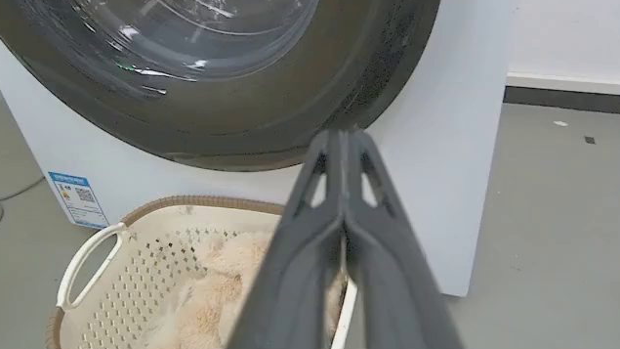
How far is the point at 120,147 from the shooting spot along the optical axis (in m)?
0.633

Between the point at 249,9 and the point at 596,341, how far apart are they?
58.3 cm

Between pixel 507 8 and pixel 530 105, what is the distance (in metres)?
0.684

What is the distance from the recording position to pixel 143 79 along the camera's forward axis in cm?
52.6

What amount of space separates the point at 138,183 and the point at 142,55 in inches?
8.12

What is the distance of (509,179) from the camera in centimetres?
83.1

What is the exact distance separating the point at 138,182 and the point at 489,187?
566mm

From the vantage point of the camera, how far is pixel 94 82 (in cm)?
53.4

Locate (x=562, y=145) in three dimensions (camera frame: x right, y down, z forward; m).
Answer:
(0.480, -0.054, 0.885)

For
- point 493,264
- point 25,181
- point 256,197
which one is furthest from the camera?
point 25,181

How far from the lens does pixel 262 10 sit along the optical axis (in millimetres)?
495

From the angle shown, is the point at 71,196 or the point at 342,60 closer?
the point at 342,60

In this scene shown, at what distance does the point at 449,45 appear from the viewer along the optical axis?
408mm

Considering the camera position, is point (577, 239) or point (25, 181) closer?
point (577, 239)

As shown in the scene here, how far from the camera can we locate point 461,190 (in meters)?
0.514

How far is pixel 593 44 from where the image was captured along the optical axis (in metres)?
0.850

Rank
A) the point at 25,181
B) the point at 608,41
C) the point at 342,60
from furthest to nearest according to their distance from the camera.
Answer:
the point at 25,181 → the point at 608,41 → the point at 342,60

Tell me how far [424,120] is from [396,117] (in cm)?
2.7

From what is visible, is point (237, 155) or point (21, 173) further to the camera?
point (21, 173)

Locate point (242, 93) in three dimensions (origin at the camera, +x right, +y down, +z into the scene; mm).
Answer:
(-69, -83, 492)

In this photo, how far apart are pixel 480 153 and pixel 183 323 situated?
0.374m

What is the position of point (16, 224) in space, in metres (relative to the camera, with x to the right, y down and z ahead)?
(-0.511, 0.085, 0.866)

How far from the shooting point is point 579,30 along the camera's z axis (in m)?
0.841
